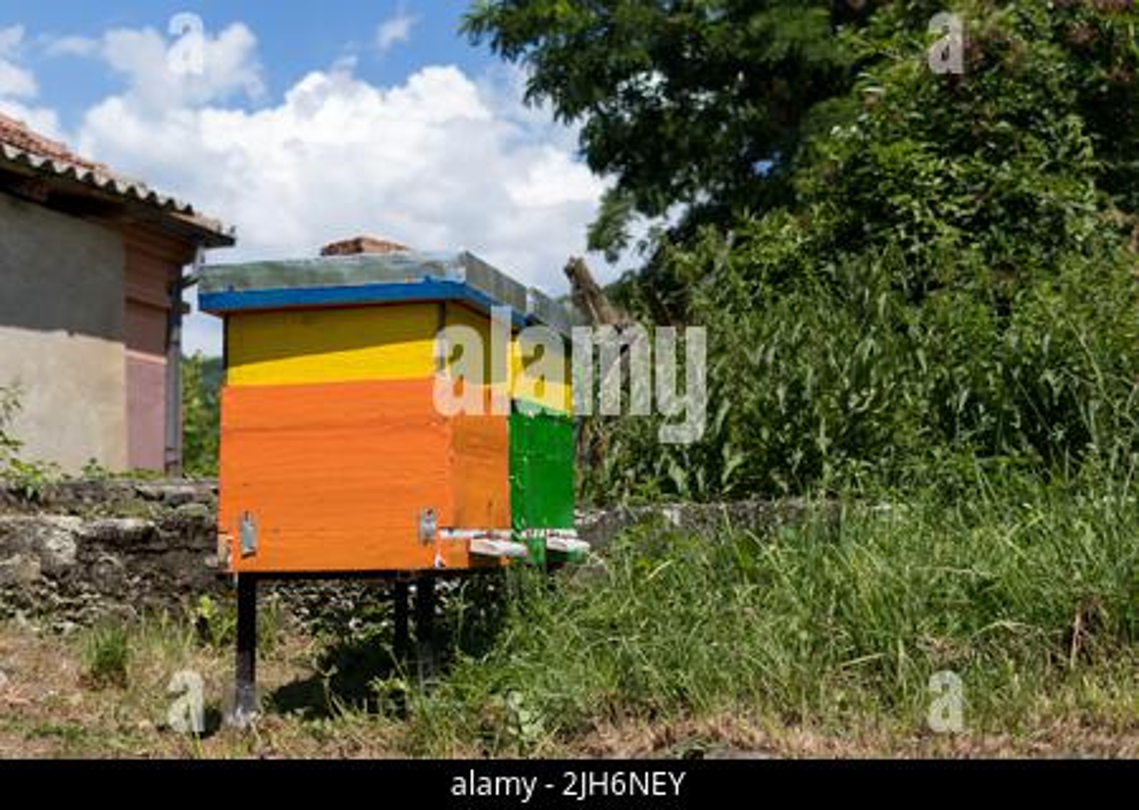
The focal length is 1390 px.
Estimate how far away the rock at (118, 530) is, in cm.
723.8
